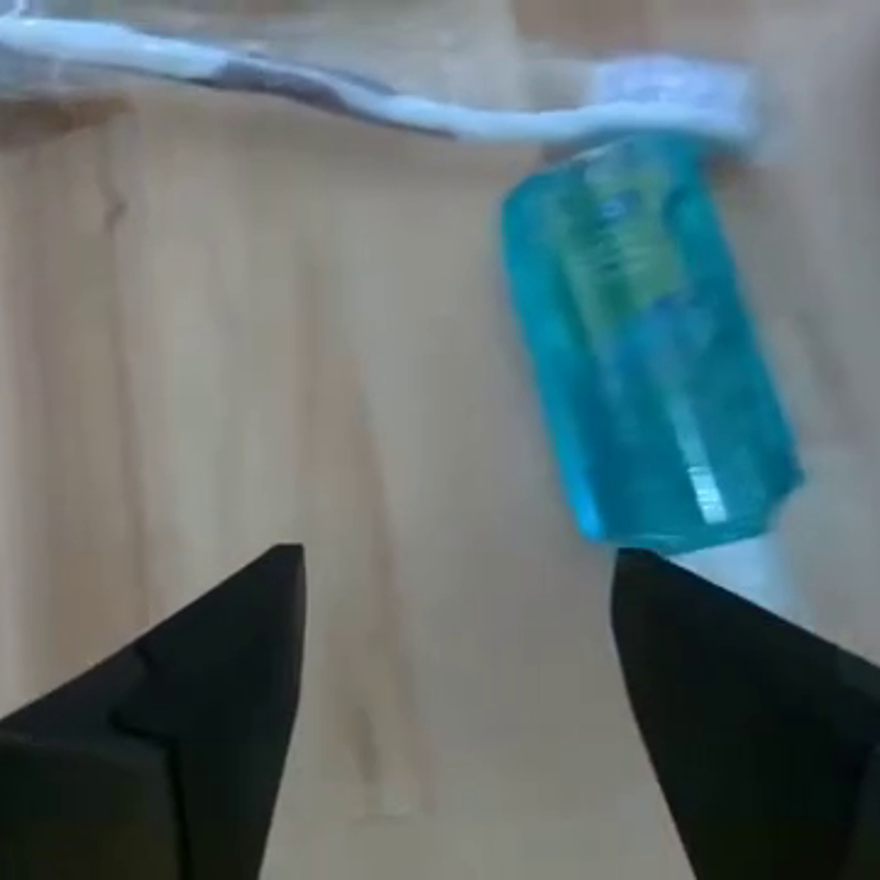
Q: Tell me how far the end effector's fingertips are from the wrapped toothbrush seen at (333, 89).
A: ~112 millimetres
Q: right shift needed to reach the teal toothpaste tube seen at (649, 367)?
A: Yes
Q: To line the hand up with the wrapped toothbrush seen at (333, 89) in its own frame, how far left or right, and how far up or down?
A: Left by 21 millimetres, up by 67 millimetres
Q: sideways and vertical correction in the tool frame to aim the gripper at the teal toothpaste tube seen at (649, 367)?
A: Right by 33 millimetres, up by 21 millimetres
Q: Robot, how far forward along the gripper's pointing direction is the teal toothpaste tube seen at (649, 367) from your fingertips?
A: ~31 millimetres
